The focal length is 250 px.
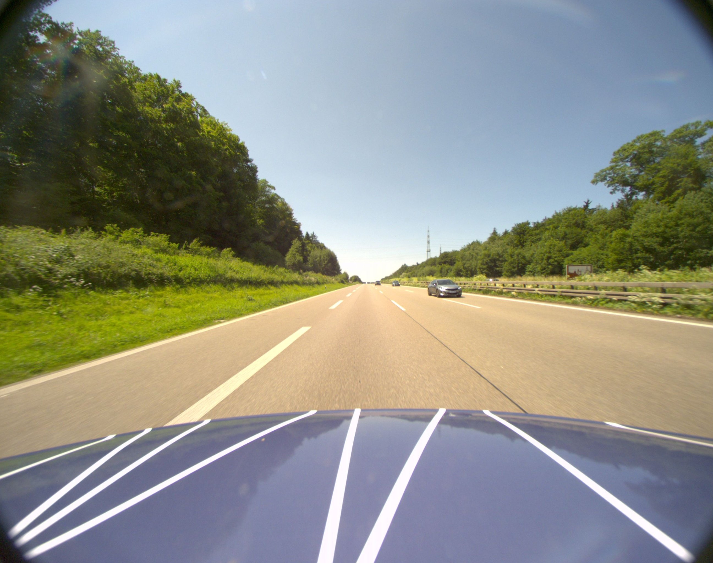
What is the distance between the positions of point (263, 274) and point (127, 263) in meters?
15.9

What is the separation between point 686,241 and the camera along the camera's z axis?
3301 cm

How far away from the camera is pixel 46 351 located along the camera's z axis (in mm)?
5956

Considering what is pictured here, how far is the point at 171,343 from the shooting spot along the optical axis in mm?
7388

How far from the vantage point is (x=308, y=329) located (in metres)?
8.87

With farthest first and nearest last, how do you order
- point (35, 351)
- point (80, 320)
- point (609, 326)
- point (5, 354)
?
point (80, 320) > point (609, 326) > point (5, 354) > point (35, 351)

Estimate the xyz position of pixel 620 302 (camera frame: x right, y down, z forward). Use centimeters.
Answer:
(1090, 77, 1039)

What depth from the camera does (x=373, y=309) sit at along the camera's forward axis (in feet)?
46.4

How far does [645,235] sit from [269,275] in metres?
53.2

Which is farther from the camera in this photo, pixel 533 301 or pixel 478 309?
pixel 533 301

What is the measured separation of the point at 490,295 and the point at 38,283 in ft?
81.5

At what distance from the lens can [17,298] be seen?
8.30 meters

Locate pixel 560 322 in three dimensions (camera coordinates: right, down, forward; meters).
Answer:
(7.05, 1.34, 8.72)

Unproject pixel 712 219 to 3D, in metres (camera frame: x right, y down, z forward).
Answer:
(44.85, -8.18, 31.70)

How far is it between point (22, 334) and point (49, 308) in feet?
6.59

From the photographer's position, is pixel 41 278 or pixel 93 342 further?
pixel 41 278

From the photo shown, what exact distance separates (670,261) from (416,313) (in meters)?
46.2

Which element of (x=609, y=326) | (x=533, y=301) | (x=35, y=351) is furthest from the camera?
(x=533, y=301)

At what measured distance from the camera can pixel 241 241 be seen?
44424 millimetres

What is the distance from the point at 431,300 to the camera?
18.7 meters

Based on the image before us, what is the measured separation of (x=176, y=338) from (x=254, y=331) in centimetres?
239

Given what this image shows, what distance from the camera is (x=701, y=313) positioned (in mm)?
7670

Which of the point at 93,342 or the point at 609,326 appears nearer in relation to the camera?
the point at 93,342
